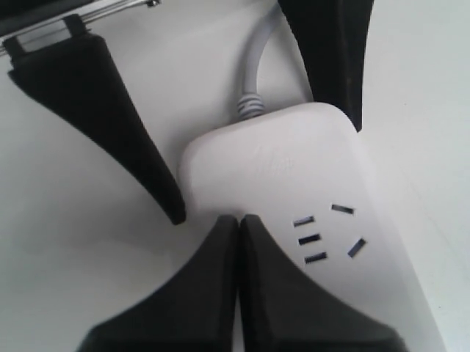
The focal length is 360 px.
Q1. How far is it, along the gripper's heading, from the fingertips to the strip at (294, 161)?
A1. Estimated 1.2 cm.

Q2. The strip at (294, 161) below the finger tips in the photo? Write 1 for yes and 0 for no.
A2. 0.

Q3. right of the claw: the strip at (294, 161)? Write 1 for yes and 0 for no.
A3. 1

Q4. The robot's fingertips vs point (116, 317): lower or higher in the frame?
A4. The robot's fingertips are higher in the frame.

